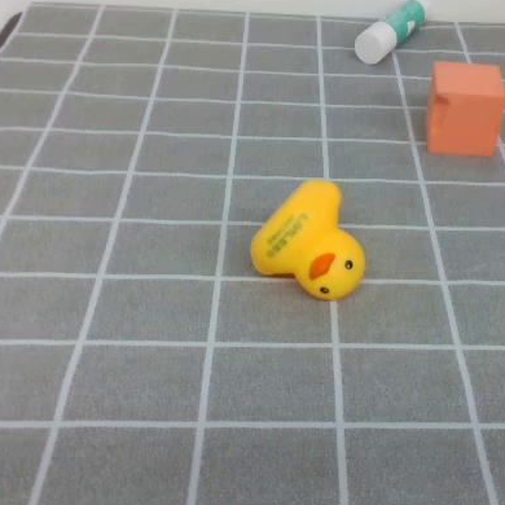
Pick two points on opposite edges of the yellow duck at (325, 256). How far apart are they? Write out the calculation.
Real size ≈ 4.5 cm
Edge pixels: (277, 209), (355, 286)
Size in pixels = √((355 − 277)² + (286 − 209)²) = 110 px
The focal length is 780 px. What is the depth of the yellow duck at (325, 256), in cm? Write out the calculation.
Depth = focal length × real size ÷ size in pixels = 780 × 4.5 ÷ 110 = 31.9 cm
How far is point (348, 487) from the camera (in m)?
0.261
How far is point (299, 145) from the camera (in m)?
0.427
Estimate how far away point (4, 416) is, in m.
0.276
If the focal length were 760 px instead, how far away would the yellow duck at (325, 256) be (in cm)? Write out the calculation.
Depth = focal length × real size ÷ size in pixels = 760 × 4.5 ÷ 110 = 31.1 cm
